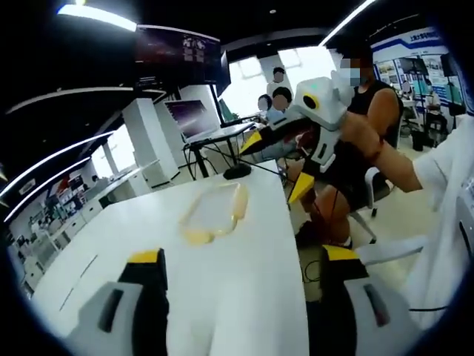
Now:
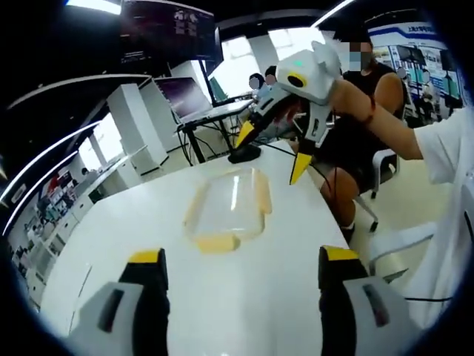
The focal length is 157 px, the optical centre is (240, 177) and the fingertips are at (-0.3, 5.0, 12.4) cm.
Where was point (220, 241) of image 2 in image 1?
[200, 236]
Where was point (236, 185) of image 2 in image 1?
[224, 196]
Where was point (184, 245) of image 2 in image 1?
[175, 239]
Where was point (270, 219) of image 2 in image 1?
[242, 224]
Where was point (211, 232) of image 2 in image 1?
[197, 229]
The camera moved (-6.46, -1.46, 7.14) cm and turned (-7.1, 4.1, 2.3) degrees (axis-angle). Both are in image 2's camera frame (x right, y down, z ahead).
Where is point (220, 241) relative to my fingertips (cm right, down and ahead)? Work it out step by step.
In image 1: (200, 236)
Lens distortion: too large to triangulate
Depth by eye ≈ 22.0 cm
Right of the camera ≈ -3.1 cm
Down from the camera ≈ 9.7 cm
From the fingertips = (right, down, depth) − fingertips = (-3.1, 9.7, 22.0) − (-0.3, 5.0, 12.4) = (-2.8, 4.7, 9.6) cm
Between the fingers? no
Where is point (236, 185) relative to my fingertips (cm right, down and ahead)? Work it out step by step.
In image 1: (224, 196)
Lens distortion: small
Without the rotation = (224, 196) rotated by (7.1, -4.1, -2.3) degrees = (213, 177)
Shift in x = 213 − 236 = -23 px
Pixels from centre = 213 − 240 = -27 px
Depth = (focal length × move right − pixels from centre × move ahead) ÷ shift = (157 × (-6.46) − (-27) × 7.14) ÷ (-23) = (-1014.22 − (-192.78)) ÷ (-23) = -821.44 ÷ (-23) = 35.7 cm
Right of the camera = (x − centre x) × depth ÷ focal length = (236 − 240) × 35.7 ÷ 157 = -0.9 cm
Down from the camera = (y − centre y) × depth ÷ focal length = (185 − 177) × 35.7 ÷ 157 = 1.8 cm
From the fingertips = (right, down, depth) − fingertips = (-0.9, 1.8, 35.7) − (-0.3, 5.0, 12.4) = (-0.6, -3.2, 23.3) cm
Between the fingers? no
